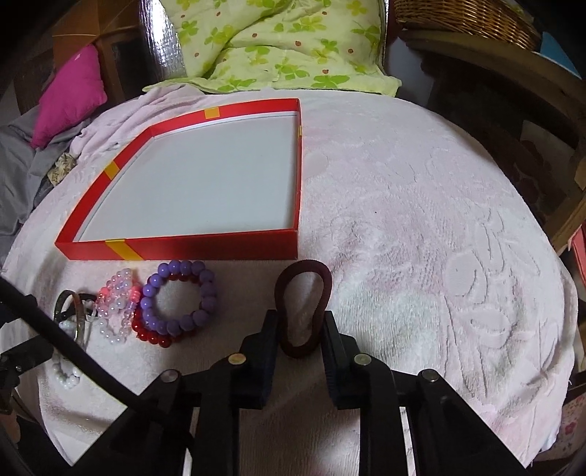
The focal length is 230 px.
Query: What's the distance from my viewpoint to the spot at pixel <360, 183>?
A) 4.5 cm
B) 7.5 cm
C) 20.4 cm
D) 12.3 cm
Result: C)
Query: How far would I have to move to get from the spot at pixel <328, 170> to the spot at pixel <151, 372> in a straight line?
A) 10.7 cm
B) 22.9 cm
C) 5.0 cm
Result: B)
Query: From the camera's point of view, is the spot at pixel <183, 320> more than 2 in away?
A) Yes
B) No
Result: A)
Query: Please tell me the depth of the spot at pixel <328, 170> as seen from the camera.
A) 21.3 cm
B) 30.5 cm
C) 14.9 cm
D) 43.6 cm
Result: A)
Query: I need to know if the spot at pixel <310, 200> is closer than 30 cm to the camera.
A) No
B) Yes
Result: B)
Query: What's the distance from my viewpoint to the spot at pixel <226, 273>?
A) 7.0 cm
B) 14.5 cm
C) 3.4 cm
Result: B)
